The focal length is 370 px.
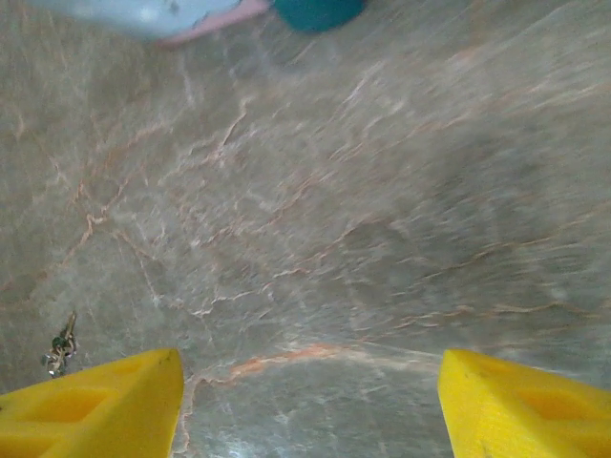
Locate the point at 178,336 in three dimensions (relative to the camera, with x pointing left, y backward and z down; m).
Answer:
(0.061, -0.172, 0.051)

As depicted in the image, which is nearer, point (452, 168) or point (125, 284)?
point (452, 168)

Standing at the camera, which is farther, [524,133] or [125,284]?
[125,284]

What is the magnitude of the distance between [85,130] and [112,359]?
0.118 metres

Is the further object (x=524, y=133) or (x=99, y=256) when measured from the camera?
(x=99, y=256)

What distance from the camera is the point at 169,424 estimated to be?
8.7cm

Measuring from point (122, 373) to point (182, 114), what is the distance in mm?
106

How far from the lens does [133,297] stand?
0.181 meters

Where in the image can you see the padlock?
(318, 10)

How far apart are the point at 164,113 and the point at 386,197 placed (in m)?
0.098

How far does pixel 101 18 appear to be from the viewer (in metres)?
0.117

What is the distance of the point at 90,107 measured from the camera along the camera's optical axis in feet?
0.562

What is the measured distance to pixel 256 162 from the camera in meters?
0.139

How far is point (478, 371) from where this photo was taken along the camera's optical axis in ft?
0.252

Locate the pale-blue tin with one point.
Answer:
[144,14]

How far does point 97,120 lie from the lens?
17.1 cm

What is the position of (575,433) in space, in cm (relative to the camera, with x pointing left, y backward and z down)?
(-4.2, -5.8, 3.3)

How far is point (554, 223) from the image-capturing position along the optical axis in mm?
102

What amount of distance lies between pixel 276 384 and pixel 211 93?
4.67 inches
